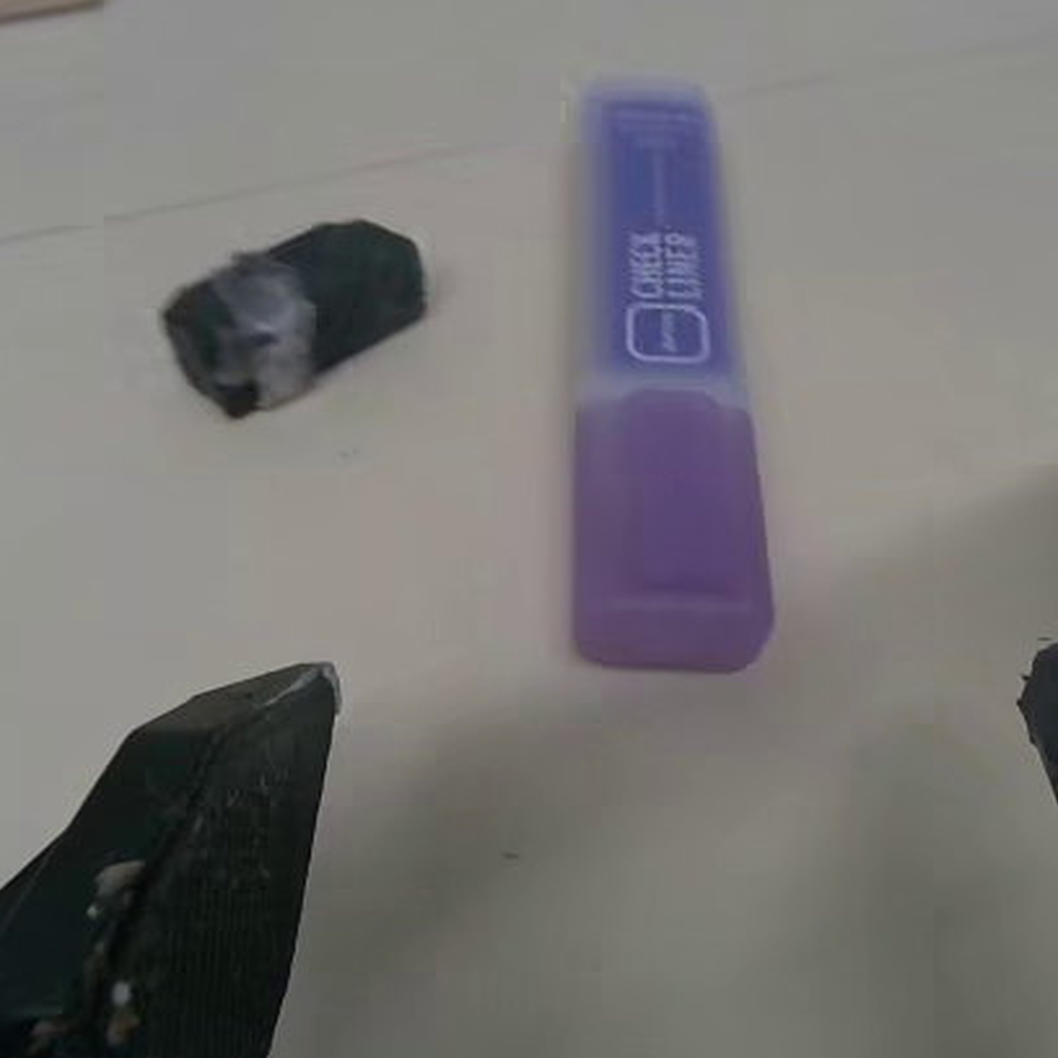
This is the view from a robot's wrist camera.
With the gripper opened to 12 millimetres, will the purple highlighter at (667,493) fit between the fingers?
no
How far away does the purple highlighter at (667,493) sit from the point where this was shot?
The z-distance from the camera to the purple highlighter at (667,493) is 136 millimetres.
